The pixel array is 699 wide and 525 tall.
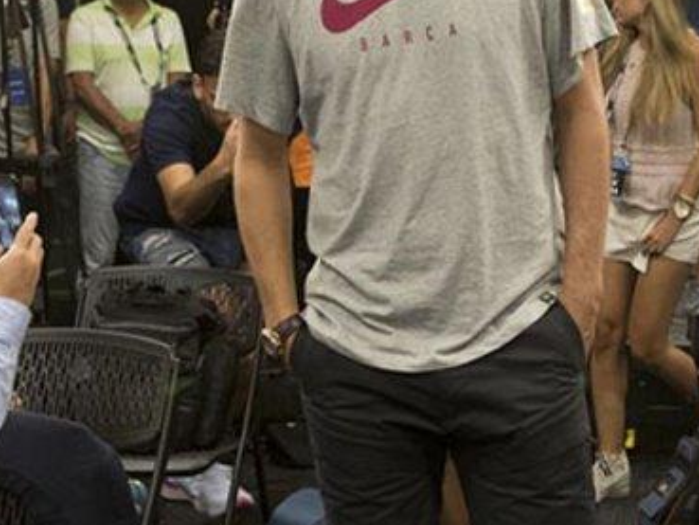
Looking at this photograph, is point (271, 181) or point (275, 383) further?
point (275, 383)

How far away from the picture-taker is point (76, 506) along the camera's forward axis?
288 centimetres

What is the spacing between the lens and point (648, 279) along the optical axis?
16.1 ft

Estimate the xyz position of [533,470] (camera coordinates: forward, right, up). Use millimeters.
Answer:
(2553, 233, -264)

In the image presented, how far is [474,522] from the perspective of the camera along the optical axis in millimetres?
2608

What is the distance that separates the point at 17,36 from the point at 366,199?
140 inches

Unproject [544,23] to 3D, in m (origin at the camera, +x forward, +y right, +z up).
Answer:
(2.55, 0.25, 0.30)

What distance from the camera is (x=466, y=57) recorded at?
2.48 meters

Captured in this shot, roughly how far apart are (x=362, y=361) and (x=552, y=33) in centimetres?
48

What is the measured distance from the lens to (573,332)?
2.58 m

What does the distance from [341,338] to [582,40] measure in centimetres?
48

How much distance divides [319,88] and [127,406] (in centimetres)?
112

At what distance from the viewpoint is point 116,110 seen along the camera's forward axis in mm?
6523

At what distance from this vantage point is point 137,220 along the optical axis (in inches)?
208

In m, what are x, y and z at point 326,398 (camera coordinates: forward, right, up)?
(2.57, -0.03, -0.17)

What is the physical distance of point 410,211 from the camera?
2.50m

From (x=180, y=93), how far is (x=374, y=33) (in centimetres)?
285

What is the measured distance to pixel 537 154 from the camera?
2543mm

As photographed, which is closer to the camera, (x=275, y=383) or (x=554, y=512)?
(x=554, y=512)

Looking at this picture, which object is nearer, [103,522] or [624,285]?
[103,522]

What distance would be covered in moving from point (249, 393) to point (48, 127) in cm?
212
